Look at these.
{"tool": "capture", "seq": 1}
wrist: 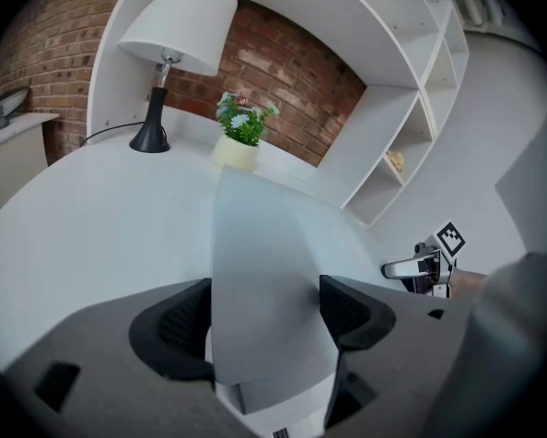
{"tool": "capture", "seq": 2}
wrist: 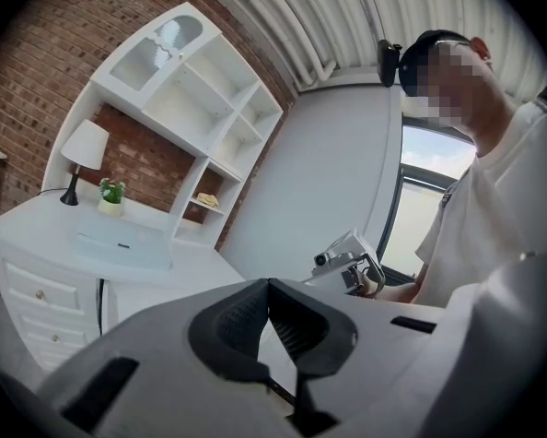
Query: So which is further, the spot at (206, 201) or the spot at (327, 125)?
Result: The spot at (327, 125)
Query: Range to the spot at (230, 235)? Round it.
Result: Roughly 51 in
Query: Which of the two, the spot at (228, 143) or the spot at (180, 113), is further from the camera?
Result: The spot at (228, 143)
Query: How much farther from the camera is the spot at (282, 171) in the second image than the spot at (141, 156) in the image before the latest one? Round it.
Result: 39 in
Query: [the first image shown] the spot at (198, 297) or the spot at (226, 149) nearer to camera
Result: The spot at (198, 297)
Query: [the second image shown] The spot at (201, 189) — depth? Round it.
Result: Roughly 38 in
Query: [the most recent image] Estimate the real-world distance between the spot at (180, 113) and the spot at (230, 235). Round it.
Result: Roughly 42 in
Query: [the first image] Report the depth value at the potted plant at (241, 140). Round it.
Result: Roughly 11 in
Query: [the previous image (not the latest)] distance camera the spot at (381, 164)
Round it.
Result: Roughly 17 in
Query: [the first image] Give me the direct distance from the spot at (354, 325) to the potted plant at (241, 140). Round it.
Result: Roughly 13 in
